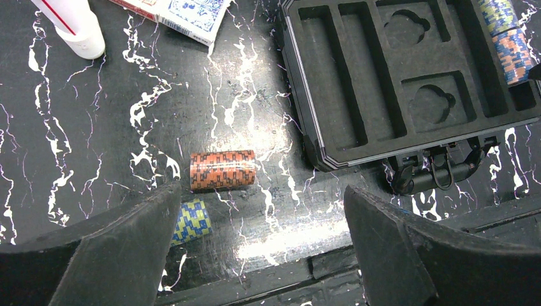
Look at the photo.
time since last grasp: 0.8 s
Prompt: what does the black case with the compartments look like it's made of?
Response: it looks like it's made of black plastic.

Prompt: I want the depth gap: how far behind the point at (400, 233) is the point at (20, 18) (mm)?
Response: 221

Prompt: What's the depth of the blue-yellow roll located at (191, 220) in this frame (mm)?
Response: 273

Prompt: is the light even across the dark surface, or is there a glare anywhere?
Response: it's not even, there's a bright glare near the middle of the surface.

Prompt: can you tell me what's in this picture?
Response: a gripper is over a dark, white-veined marble-look surface with an open black case, a few patterned rolls, a white container and part of a printed box or booklet.

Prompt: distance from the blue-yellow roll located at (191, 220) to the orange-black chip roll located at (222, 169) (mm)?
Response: 59

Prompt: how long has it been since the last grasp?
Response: 0.8 s

